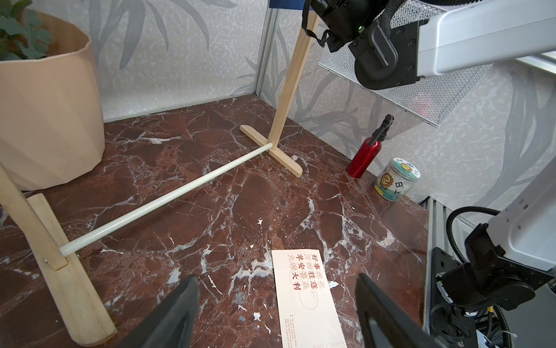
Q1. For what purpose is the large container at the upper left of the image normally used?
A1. Holding a growing plant

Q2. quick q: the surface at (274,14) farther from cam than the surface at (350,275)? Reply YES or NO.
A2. YES

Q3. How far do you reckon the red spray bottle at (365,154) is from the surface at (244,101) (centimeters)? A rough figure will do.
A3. 45

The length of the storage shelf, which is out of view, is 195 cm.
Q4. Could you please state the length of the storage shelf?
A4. The storage shelf is 195 cm long.

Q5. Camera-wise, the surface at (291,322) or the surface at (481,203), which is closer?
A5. surface at (291,322)

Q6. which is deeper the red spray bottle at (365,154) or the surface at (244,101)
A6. surface at (244,101)

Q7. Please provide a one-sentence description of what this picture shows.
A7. The picture shows a dark reddish-brown marbled surface with a wooden frame joined by a pale rod, a printed paper envelope, a potted plant, a red bottle, a small round tin and parts of white and black robotic arms.

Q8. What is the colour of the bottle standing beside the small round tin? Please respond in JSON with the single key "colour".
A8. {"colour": "red"}

